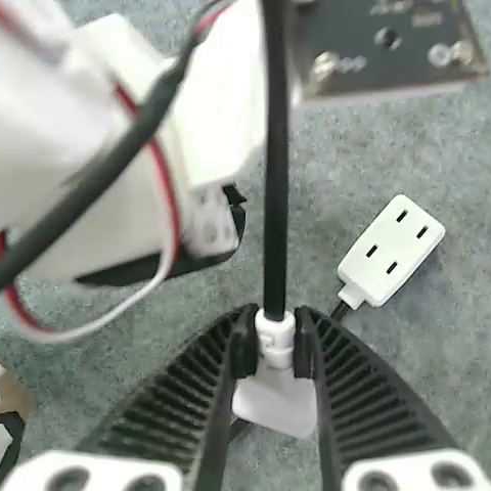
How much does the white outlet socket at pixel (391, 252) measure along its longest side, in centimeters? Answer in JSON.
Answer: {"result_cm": 6.0}
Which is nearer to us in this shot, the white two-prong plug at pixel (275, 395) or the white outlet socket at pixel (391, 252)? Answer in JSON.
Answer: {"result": "white two-prong plug"}
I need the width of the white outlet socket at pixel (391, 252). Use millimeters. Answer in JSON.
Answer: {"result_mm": 31}
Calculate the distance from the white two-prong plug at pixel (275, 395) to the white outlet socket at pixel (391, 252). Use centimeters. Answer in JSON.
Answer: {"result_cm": 10.7}
